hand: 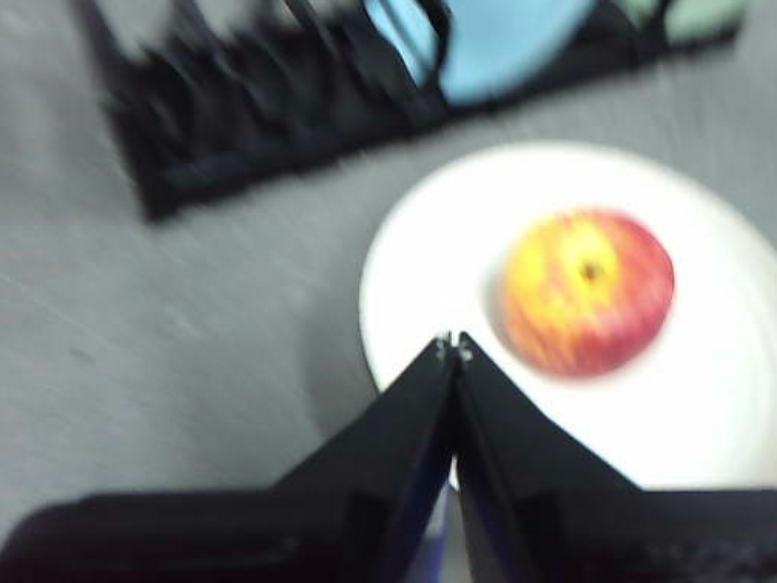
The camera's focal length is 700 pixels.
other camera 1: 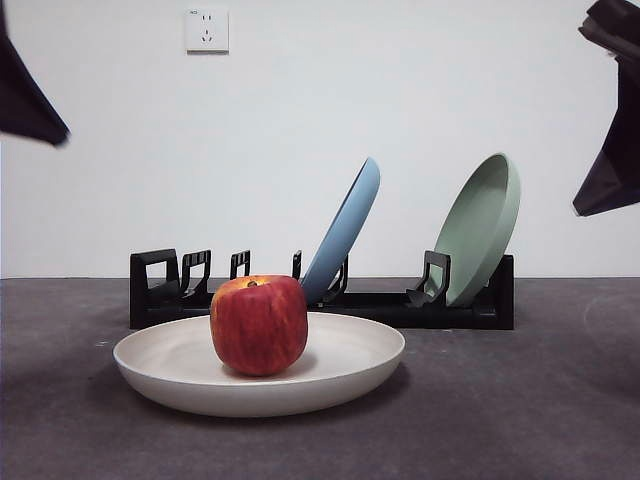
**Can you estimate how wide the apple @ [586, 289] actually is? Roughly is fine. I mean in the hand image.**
Looks like 3 in.

